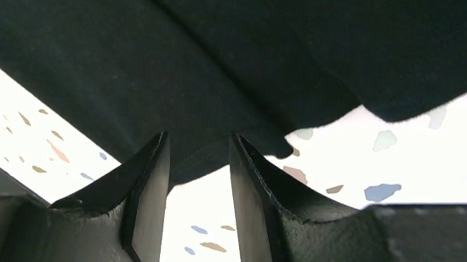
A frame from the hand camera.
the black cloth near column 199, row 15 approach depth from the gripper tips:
4.0 cm
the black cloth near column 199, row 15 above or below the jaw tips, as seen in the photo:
above
